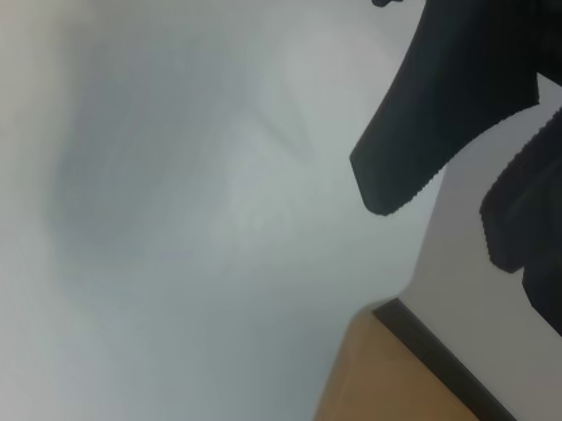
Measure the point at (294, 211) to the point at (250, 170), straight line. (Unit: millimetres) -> 28 millimetres.
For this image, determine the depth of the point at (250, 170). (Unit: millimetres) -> 361 millimetres.
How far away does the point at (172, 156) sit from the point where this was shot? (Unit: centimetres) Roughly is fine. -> 33 centimetres.
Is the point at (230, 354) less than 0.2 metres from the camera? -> No.
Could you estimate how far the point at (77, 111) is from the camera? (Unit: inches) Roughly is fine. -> 12 inches.
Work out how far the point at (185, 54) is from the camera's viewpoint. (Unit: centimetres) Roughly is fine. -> 37 centimetres.
